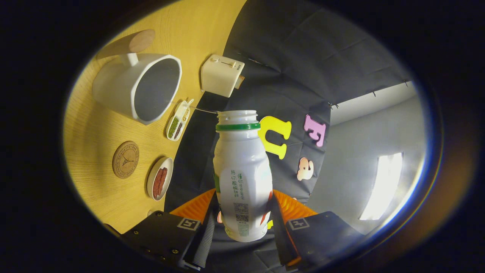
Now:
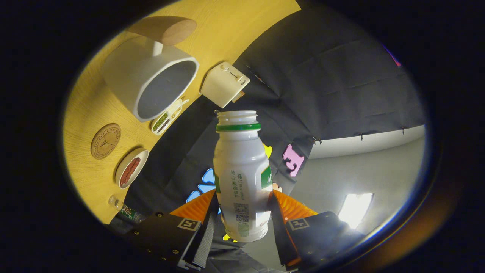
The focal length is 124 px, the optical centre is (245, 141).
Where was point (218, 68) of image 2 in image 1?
[208, 62]
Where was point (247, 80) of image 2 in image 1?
[242, 64]
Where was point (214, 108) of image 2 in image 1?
[221, 100]
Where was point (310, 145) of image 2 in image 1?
[327, 110]
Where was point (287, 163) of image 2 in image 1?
[310, 134]
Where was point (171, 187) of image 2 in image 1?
[206, 186]
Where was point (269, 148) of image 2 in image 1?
[288, 123]
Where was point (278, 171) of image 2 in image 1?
[303, 145]
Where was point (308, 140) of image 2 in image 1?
[324, 106]
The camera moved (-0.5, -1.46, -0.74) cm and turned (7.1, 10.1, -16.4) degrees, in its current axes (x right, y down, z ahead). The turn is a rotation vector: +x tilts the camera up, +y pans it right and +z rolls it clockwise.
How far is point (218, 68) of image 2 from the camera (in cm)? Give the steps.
Same point in image 1: (208, 62)
Lens distortion: too large to triangulate
Depth ≈ 43.3 cm
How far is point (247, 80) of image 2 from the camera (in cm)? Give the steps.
Same point in image 1: (242, 64)
Lens distortion: too large to triangulate
Depth ≈ 51.9 cm
